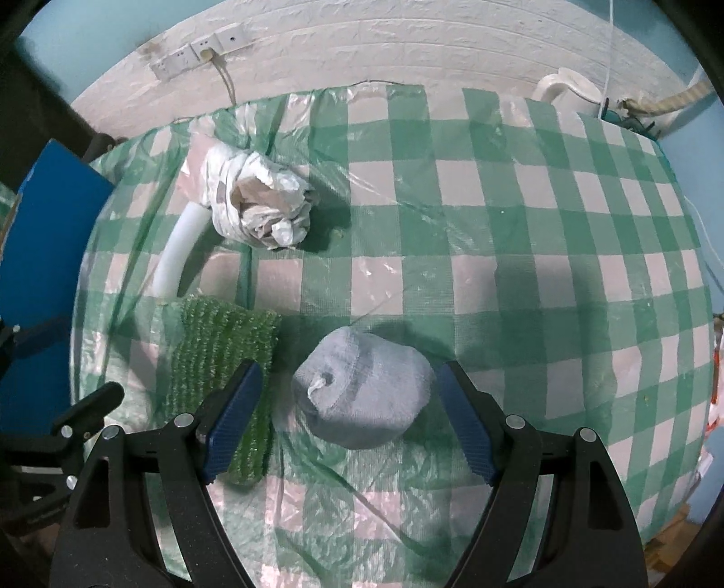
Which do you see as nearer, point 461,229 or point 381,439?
point 381,439

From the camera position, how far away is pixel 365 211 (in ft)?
0.554

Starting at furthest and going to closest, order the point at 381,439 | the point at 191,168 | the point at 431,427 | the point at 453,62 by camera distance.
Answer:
the point at 453,62, the point at 191,168, the point at 431,427, the point at 381,439

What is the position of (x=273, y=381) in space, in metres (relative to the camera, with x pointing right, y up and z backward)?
(-0.044, -0.051, -0.151)

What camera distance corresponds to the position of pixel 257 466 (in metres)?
0.133

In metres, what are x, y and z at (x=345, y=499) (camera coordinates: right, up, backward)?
(-0.003, -0.114, -0.125)

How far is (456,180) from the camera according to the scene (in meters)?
0.163

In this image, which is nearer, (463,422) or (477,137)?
(463,422)

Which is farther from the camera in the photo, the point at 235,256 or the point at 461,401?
the point at 235,256

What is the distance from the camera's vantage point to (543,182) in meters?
0.153

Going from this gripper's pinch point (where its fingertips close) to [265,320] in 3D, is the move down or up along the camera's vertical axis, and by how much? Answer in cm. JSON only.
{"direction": "up", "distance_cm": 2.2}

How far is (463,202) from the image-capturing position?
0.161 metres

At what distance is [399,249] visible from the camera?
0.162m

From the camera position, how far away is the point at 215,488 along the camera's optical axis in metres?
0.131

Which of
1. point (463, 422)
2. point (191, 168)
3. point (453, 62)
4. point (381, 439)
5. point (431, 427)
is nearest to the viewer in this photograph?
point (463, 422)

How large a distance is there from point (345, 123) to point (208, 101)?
0.813m

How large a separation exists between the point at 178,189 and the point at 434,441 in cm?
24.2

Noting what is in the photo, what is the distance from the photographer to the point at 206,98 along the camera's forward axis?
635 millimetres

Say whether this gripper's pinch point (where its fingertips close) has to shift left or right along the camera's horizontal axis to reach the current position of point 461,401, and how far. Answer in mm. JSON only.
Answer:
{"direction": "right", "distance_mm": 38}

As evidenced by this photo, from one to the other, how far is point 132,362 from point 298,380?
148mm

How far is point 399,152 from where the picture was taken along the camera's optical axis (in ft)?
0.559

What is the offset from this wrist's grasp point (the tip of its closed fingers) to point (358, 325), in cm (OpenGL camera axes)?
(0.3, 1.8, -2.6)

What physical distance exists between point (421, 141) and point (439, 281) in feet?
0.322

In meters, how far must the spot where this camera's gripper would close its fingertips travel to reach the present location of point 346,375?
0.028

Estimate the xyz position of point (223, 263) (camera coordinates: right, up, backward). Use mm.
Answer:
(-85, 20, -173)

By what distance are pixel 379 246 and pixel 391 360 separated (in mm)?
77

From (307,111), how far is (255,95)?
70.2 cm
